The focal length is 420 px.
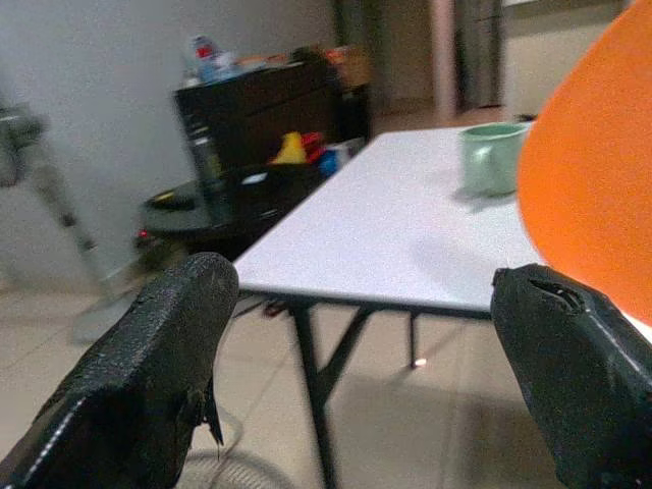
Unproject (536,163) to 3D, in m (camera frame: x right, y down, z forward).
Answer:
(0.125, -0.052, 0.260)

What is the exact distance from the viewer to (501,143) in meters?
0.51

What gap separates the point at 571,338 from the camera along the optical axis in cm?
7.0

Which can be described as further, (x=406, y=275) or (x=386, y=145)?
(x=386, y=145)

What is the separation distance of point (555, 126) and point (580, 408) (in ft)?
0.76

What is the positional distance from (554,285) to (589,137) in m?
0.21

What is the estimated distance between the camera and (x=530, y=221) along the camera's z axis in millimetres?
254

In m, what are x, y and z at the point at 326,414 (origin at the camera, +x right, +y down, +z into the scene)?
(-0.012, 0.231, 0.576)

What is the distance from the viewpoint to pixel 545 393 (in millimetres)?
80

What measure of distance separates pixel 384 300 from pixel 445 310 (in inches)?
2.22

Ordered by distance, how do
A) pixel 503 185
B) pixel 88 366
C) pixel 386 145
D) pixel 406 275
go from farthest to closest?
1. pixel 386 145
2. pixel 503 185
3. pixel 406 275
4. pixel 88 366

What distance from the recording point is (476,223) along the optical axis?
49.1cm

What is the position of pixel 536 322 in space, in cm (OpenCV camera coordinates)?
(3.9, 1.5, 8.1)

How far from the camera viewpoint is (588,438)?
0.218 feet

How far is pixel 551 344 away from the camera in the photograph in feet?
0.25

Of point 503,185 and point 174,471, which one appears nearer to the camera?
point 174,471

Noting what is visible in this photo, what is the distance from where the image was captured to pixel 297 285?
0.43 meters

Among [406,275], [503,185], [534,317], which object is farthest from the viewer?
[503,185]

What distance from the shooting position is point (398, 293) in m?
0.39

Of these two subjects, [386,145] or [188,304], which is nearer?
[188,304]

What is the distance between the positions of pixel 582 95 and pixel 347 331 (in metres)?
0.48

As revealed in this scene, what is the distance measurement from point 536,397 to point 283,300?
1.193ft

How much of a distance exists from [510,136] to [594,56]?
0.28 meters
